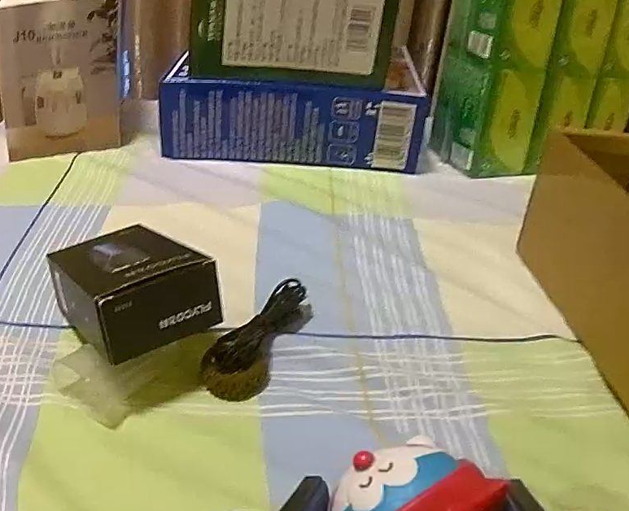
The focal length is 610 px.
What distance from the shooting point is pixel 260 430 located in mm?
356

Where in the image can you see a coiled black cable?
[254,346]

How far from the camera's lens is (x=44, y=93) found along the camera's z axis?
60.1 cm

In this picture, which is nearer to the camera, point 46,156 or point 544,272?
point 544,272

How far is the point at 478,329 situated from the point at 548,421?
9.7 cm

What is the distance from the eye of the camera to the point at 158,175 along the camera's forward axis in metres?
0.614

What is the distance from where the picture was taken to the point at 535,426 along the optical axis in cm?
36.7

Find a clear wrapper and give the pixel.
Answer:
[95, 386]

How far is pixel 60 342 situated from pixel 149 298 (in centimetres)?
11.4

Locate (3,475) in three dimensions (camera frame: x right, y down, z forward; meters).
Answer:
(-0.188, 0.119, 0.307)

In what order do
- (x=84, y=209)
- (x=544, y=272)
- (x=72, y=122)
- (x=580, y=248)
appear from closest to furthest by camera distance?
(x=580, y=248) → (x=544, y=272) → (x=84, y=209) → (x=72, y=122)

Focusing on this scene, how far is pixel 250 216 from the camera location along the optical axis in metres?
0.554

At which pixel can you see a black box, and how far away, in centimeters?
(136, 305), 33.7 centimeters

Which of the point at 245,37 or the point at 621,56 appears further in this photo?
the point at 621,56

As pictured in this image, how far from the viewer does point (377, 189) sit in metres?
0.621

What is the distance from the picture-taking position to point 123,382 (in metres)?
0.369

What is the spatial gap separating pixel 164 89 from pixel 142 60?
3.438 feet

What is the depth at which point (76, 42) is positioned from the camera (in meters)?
0.582

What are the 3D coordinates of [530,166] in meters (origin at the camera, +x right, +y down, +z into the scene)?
(0.252, -0.111, 0.686)

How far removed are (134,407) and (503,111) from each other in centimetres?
48.7
